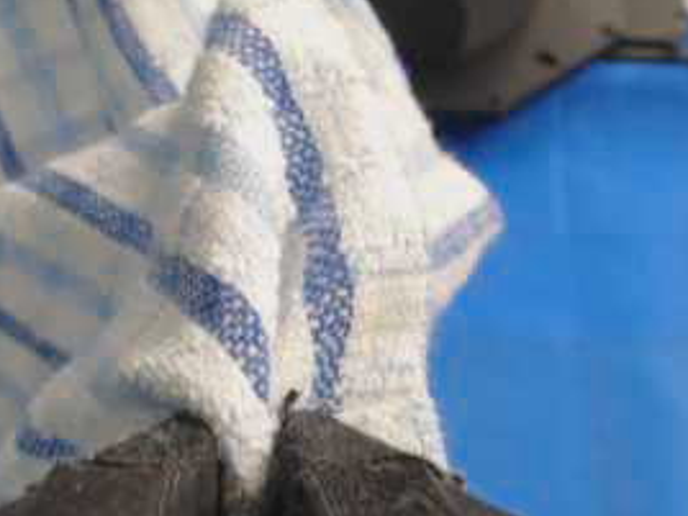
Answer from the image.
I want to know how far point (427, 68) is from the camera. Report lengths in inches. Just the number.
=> 29.8
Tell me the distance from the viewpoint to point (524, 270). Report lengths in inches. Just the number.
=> 27.1
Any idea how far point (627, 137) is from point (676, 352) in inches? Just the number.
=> 5.1
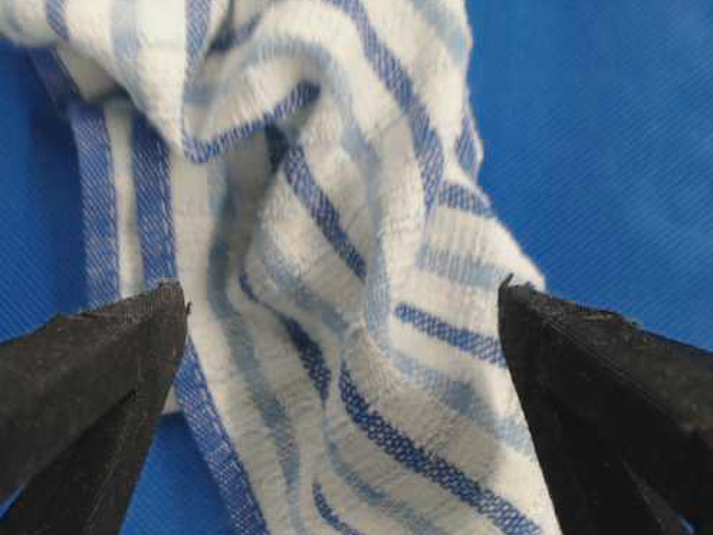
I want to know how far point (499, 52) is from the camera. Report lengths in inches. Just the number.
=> 8.3
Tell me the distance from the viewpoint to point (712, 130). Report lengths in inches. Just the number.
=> 8.1
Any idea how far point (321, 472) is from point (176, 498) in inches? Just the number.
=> 1.5
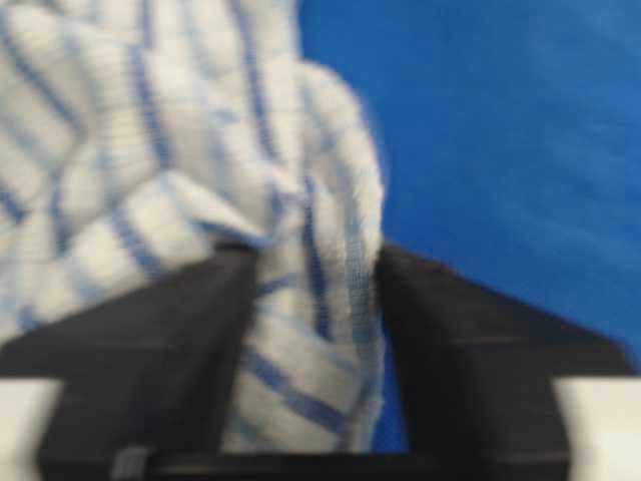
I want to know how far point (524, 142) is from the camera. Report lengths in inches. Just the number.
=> 6.4
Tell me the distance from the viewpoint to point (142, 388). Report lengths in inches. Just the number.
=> 3.5
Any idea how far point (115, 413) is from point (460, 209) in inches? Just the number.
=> 4.0
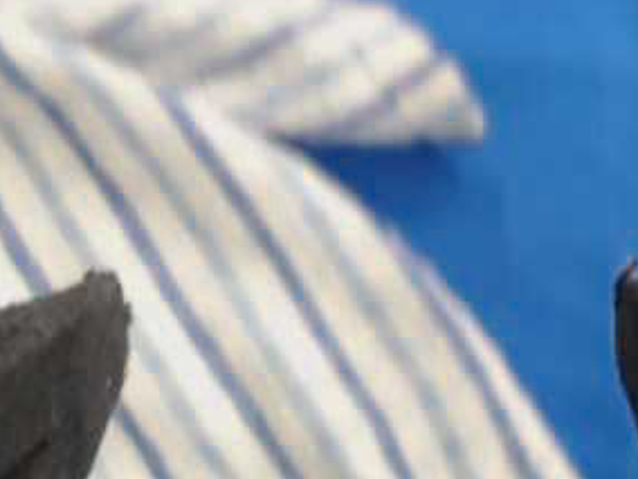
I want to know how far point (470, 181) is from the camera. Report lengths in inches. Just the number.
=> 14.7
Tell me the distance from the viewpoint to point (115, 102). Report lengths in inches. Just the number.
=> 14.5
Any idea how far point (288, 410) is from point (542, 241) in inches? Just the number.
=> 3.2
